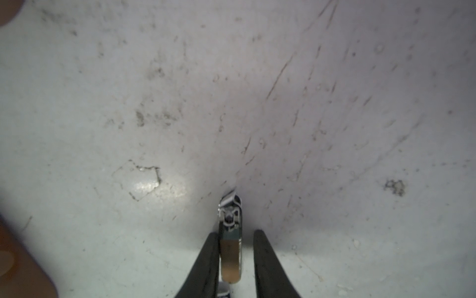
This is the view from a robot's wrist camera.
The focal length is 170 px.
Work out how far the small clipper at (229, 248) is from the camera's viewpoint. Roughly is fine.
roughly 9 cm

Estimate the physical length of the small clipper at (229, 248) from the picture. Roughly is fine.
roughly 5 cm

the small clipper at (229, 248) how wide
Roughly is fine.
roughly 1 cm

